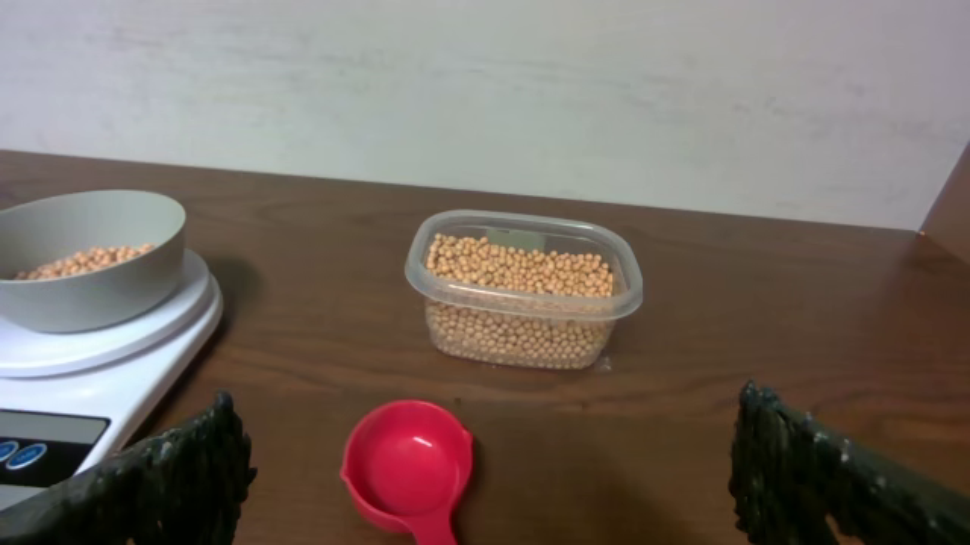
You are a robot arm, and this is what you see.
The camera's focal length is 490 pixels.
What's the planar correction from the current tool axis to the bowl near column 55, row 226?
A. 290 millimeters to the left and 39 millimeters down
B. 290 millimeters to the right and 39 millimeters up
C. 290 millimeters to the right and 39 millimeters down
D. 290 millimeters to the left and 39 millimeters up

A

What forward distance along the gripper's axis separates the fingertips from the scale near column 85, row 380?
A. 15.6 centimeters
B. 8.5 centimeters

A

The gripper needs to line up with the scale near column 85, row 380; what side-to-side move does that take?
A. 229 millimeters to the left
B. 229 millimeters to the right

A

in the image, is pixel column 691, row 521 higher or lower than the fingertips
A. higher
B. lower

B

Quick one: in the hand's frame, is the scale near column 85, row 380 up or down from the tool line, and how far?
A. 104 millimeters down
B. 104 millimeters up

A

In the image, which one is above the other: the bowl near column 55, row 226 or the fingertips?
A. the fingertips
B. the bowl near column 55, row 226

B

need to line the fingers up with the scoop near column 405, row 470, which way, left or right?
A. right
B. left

B

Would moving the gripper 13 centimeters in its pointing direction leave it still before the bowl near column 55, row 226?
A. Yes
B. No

A

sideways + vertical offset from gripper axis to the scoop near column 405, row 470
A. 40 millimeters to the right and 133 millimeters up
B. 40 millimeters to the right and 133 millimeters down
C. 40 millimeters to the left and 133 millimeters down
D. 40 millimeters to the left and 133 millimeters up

C

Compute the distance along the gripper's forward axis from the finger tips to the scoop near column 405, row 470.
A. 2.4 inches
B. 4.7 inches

B

